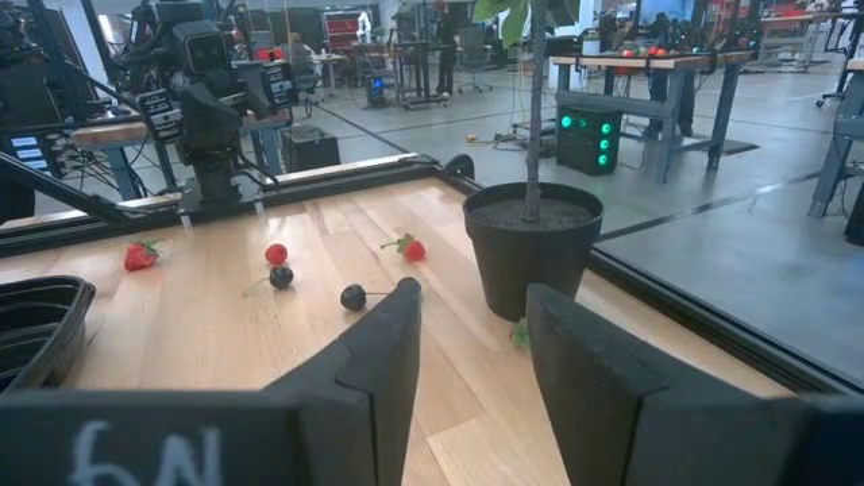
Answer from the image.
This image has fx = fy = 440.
For alignment with the black pot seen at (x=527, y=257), what lateral step should the arm take? Answer: 0.064 meters to the right
how far do I still have to push forward to be even with the black pot Answer: 0.227 meters
